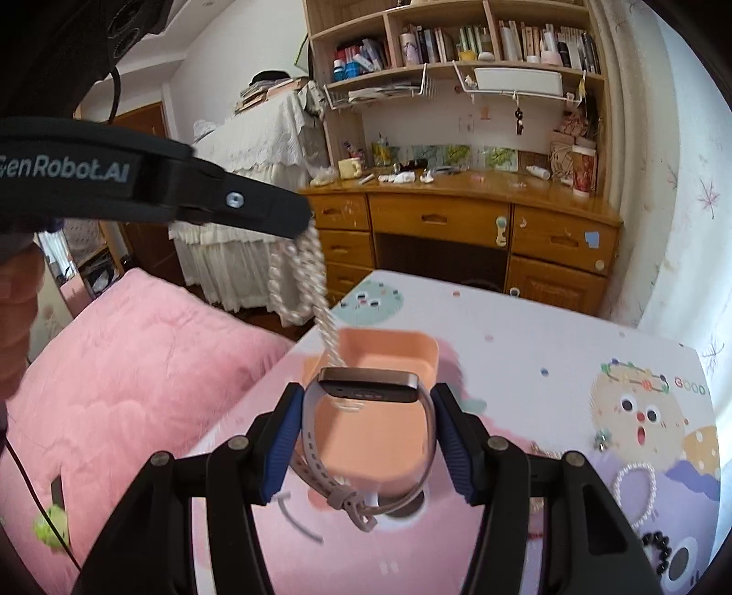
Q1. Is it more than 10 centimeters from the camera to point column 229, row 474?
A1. No.

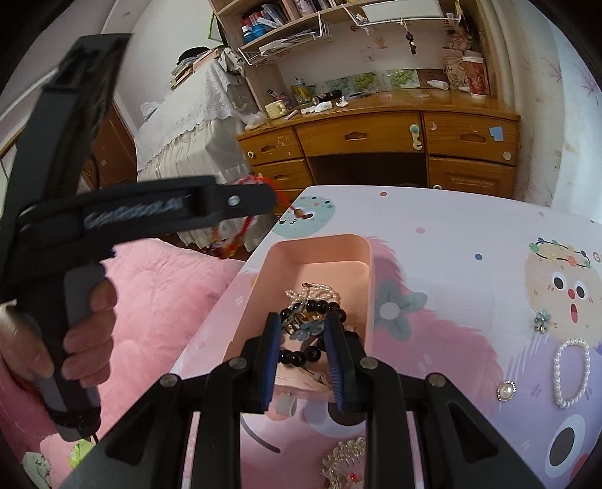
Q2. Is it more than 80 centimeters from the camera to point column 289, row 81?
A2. Yes.

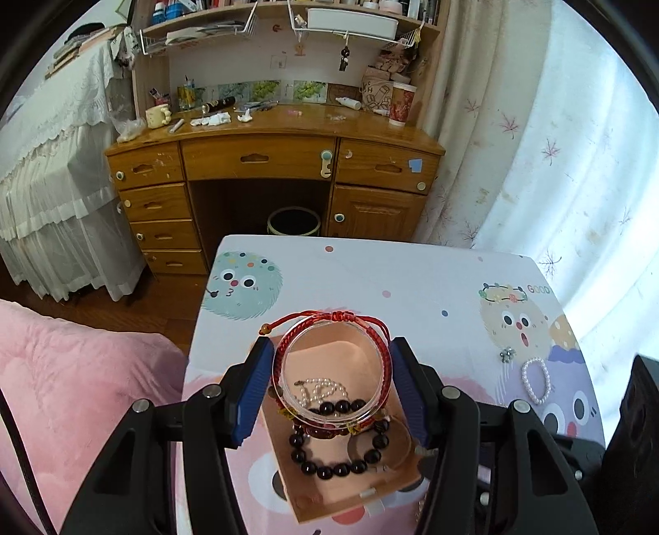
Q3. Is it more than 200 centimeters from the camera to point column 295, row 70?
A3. No.

